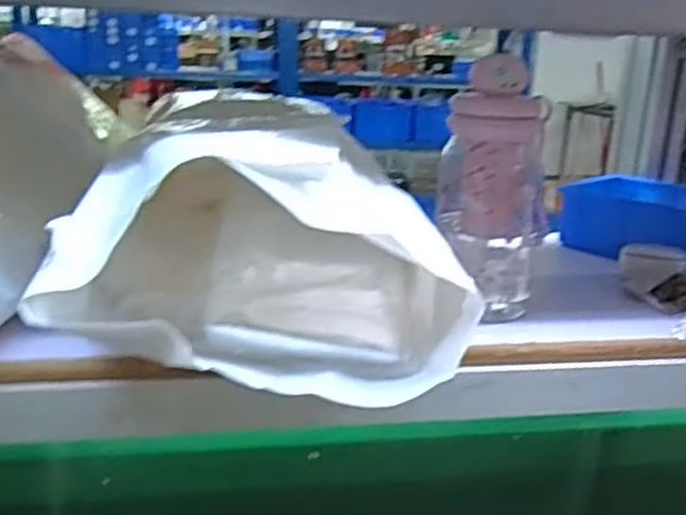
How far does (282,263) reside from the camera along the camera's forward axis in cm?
47.2

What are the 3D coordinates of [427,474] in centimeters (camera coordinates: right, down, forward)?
(11.9, 30.7, 104.5)

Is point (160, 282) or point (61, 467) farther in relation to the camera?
point (61, 467)

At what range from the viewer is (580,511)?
1.001m

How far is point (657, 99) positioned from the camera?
2.735ft

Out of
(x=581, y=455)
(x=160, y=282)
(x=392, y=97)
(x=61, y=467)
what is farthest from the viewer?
(x=581, y=455)

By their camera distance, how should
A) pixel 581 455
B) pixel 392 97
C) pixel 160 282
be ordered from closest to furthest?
pixel 160 282, pixel 392 97, pixel 581 455

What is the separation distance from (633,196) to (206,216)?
1.720ft

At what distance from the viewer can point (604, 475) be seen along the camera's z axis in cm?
98.9

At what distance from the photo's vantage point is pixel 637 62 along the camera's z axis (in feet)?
2.756

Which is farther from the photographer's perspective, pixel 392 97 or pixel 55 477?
pixel 55 477

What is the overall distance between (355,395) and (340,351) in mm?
31

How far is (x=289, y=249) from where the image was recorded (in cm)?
48.6

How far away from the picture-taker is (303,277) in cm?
46.8

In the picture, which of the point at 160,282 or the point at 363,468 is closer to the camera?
the point at 160,282

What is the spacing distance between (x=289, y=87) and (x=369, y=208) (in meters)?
0.289

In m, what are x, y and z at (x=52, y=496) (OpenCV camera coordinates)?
(-0.359, 0.295, 0.907)

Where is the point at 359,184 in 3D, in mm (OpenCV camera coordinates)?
(10, -44, 442)

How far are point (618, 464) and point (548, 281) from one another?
0.416 m

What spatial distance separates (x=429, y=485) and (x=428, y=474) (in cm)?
1.4

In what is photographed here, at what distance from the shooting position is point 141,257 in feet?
1.687

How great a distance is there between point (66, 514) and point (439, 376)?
68.2 centimetres

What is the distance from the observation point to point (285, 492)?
102.7cm
